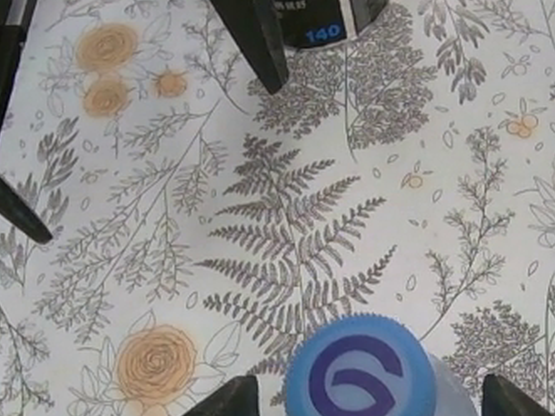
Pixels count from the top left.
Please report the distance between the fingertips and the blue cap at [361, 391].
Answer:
Approx. 1.1 centimeters.
